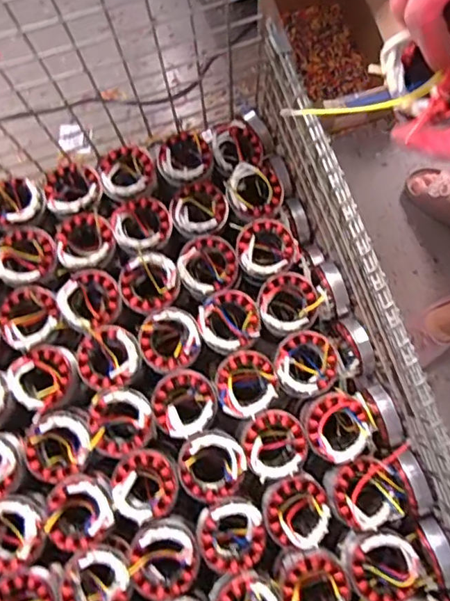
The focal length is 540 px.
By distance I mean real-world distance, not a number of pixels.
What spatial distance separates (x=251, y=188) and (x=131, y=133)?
25.14 inches

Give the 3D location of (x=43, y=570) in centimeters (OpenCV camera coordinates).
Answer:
(-23.1, 34.4, 75.6)

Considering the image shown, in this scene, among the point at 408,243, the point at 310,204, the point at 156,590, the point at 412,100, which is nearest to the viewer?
the point at 412,100

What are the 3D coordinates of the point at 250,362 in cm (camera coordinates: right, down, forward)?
(3.8, 8.5, 77.3)

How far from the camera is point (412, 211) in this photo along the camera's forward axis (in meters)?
1.176

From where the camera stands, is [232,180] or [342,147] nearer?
[232,180]

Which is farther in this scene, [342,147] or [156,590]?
[342,147]

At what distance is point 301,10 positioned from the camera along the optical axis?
4.105ft

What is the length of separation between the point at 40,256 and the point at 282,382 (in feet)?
1.309

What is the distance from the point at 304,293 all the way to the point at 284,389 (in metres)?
0.138

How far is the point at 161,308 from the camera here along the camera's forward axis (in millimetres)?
789

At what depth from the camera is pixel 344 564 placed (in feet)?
2.424

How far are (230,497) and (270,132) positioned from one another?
1.940 feet

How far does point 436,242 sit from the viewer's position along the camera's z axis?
116.2cm

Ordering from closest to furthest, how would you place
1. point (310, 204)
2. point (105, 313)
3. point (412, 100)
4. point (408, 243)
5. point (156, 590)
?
point (412, 100) → point (156, 590) → point (105, 313) → point (310, 204) → point (408, 243)

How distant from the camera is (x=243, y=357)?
0.769 m

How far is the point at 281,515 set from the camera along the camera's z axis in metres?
0.737

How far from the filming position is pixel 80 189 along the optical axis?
2.980 ft

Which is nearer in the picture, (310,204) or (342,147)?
(310,204)

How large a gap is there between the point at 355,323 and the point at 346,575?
327mm

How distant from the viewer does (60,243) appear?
811 mm

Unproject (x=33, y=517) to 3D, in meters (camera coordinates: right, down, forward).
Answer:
(-0.243, 0.273, 0.746)

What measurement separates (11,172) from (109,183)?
190mm
